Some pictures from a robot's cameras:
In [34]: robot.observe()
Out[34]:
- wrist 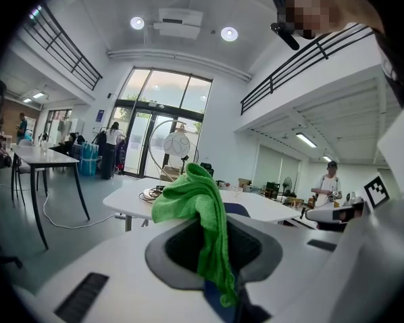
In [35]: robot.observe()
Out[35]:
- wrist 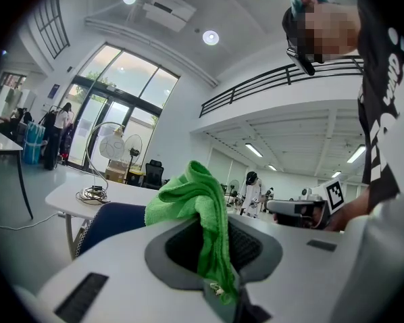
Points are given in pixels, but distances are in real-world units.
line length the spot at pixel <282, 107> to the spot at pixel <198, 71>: 3.61 meters
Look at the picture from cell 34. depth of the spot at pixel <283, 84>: 1.58 meters
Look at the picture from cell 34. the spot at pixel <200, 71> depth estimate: 3.33 meters
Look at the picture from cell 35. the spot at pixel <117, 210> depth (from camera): 0.30 meters
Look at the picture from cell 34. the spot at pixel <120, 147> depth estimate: 2.75 meters
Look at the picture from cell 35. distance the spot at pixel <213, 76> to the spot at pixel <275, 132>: 3.36 meters
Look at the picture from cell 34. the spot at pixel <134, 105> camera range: 3.06 meters
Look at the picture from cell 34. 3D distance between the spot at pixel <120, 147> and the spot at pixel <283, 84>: 4.76 meters
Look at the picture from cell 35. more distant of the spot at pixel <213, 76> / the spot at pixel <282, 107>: the spot at pixel <213, 76>
